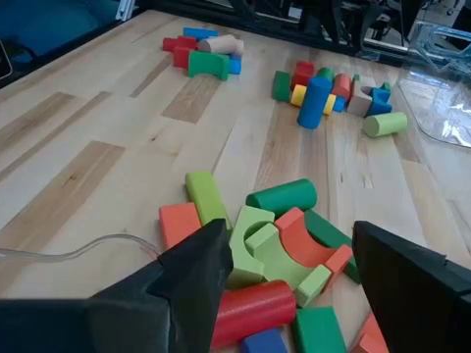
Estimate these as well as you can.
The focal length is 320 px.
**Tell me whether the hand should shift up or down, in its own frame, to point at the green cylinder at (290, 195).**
down

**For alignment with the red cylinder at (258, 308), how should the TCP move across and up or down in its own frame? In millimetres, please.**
left: 14 and down: 92

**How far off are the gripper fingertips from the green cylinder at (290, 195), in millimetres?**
176

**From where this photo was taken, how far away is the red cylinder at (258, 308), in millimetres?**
200

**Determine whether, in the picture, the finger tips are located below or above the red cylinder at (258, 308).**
above

